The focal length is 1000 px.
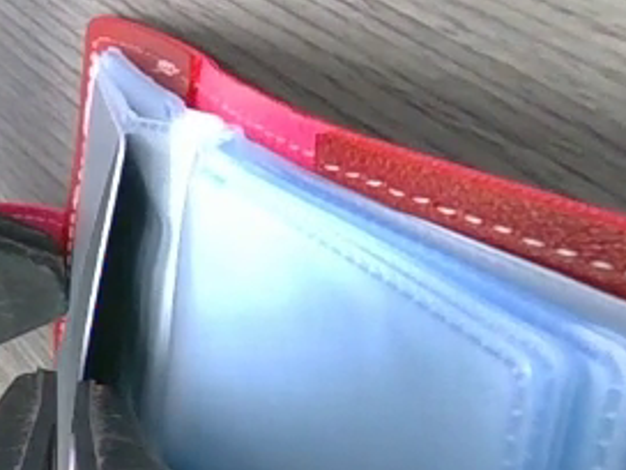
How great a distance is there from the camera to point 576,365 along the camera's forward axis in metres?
0.104

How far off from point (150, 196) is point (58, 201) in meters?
0.079

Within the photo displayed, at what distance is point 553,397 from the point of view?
4.10 inches

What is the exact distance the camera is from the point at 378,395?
0.115 meters

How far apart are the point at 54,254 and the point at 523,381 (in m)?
0.108

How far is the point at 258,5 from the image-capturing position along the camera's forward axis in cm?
15.9

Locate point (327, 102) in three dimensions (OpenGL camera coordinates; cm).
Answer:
(0.1, 1.9, -15.1)

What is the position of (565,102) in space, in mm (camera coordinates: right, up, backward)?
(28, 15, -126)

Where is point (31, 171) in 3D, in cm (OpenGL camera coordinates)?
(-6.2, 1.4, -21.4)

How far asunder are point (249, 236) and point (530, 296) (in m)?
0.034

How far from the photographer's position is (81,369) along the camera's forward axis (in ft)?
0.474

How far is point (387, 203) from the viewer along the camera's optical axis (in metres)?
0.129

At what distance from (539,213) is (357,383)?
2.8 centimetres

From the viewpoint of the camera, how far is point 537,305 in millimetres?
107

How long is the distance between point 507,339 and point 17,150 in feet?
0.467

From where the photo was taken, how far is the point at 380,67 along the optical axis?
0.471 feet

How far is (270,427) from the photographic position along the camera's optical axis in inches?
4.88

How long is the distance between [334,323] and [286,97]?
0.050 metres
